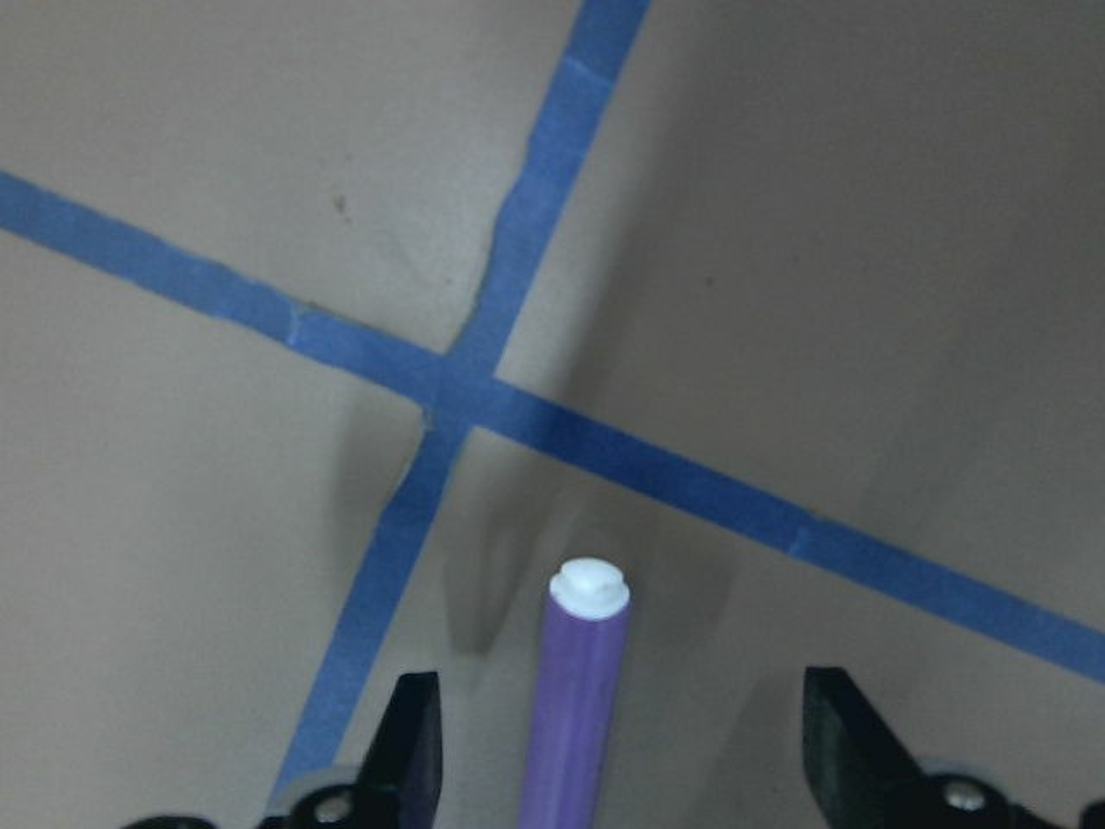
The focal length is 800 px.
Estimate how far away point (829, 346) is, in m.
0.14
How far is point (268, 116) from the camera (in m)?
0.13
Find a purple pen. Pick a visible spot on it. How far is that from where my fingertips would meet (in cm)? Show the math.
Where the fingertips would meet: at (619, 705), depth: about 16.0 cm
Purple pen: at (584, 629), depth: about 14.7 cm
Ahead = object depth - fingertip depth = 14.7 - 16.0 = -1.3 cm
Right of the fingertips: about -0.7 cm
Down from the fingertips: about -1.8 cm
Distance = sqrt(ahead^2 + right^2 + down^2) = sqrt((-1.3)^2 + (-0.7)^2 + (-1.8)^2) = 2.3 cm
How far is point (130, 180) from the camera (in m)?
0.14
